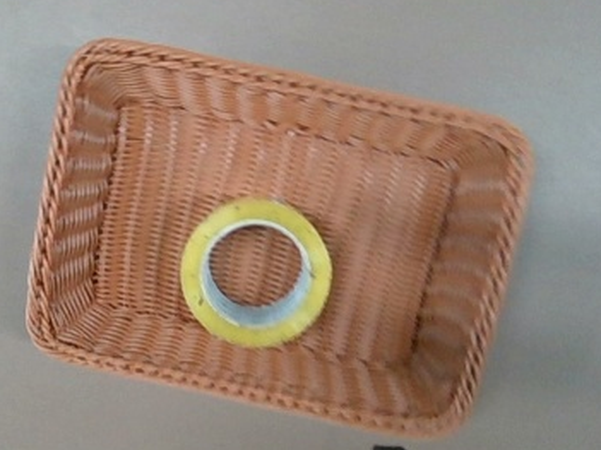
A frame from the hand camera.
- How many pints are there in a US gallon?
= Eight pints
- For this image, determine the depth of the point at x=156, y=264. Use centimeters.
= 54.1
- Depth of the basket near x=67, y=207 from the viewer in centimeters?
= 49.0
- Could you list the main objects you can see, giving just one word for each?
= Basket, tape
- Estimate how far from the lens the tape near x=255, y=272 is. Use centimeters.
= 54.9
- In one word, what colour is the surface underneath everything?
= Grey
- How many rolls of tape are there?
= Just one roll
